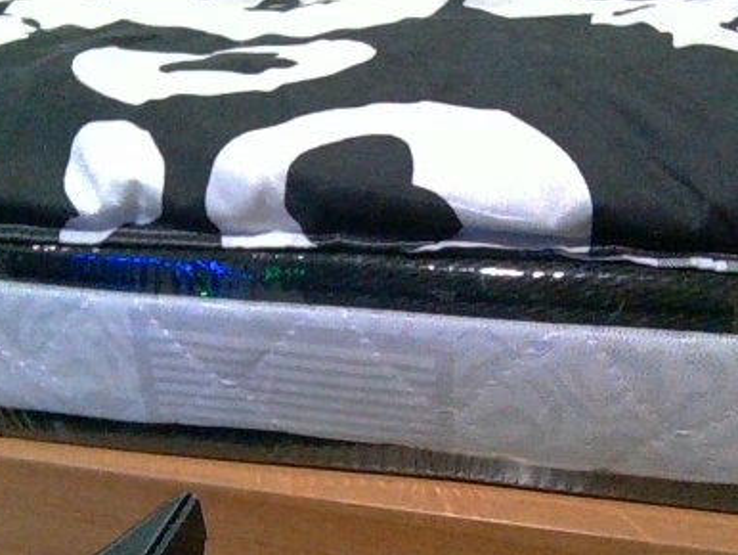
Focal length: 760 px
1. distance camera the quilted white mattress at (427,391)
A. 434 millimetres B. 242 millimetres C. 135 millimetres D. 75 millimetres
B
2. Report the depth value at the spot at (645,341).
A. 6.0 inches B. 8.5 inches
B
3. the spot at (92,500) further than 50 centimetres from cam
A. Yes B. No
B
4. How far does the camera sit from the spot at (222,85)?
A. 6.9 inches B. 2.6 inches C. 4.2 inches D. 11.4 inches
D
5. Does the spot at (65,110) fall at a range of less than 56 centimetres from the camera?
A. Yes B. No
A
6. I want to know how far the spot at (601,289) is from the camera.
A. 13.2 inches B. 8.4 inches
B
